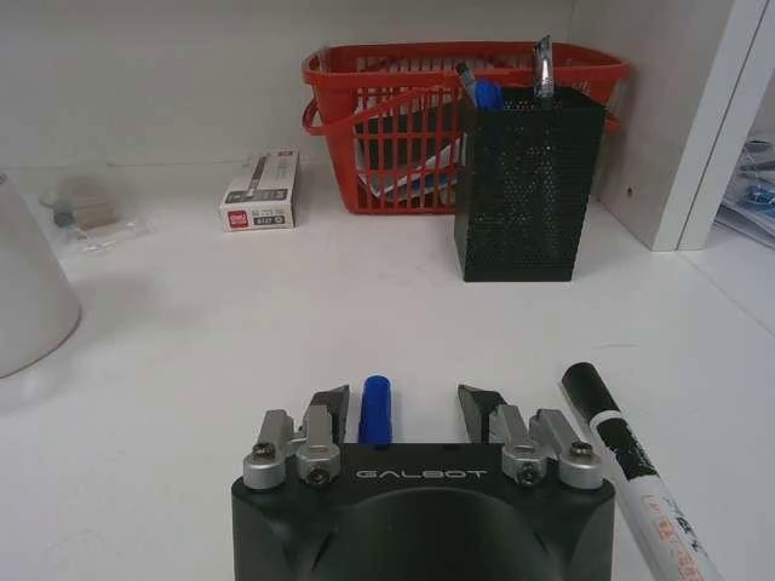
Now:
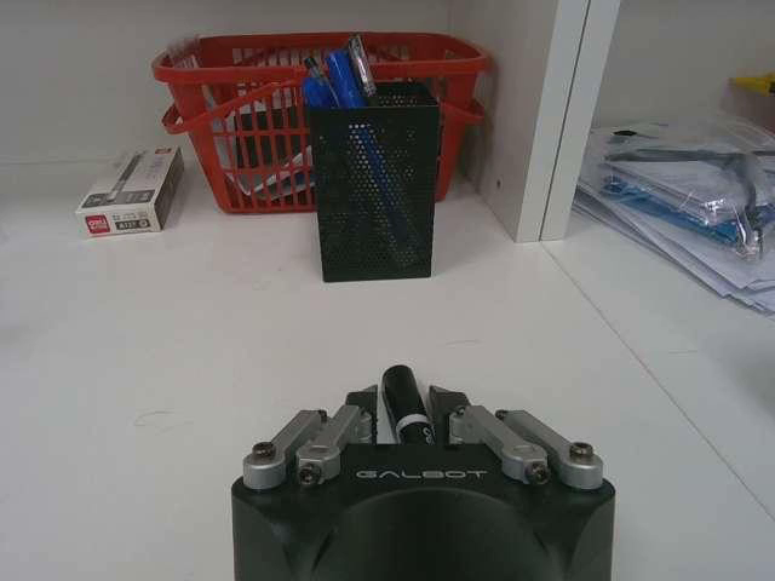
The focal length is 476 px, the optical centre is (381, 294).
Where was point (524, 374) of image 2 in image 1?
[692, 381]
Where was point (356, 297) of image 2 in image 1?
[499, 297]
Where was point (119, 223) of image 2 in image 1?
[257, 218]
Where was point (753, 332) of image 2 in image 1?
out of view
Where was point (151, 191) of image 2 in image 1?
[285, 190]
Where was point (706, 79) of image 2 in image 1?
out of view
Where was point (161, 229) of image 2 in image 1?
[294, 226]
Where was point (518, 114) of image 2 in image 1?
[664, 120]
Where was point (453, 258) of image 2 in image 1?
[590, 263]
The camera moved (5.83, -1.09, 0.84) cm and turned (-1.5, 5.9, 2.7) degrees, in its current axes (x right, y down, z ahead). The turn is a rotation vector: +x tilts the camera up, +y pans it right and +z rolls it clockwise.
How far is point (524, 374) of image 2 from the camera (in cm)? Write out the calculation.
Match in image 1: (692, 381)
Lens distortion: small
Without the rotation = (692, 381) rotated by (1.5, -5.9, -2.7) degrees = (628, 351)
Shift in x = 628 − 524 = 104 px
Pixels from centre = 628 − 381 = 247 px
Depth = (focal length × move right − pixels from centre × move ahead) / shift = (476 × 5.83 − 247 × 0.84) / 104 = (2775.08 − 207.48) / 104 = 2567.6 / 104 = 24.7 cm
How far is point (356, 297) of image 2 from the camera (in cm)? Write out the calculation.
Match in image 1: (499, 297)
Lens distortion: small
Without the rotation = (499, 297) rotated by (1.5, -5.9, -2.7) degrees = (448, 280)
Shift in x = 448 − 356 = 92 px
Pixels from centre = 448 − 381 = 67 px
Depth = (focal length × move right − pixels from centre × move ahead) / shift = (476 × 5.83 − 67 × 0.84) / 92 = (2775.08 − 56.28) / 92 = 2718.8 / 92 = 29.6 cm
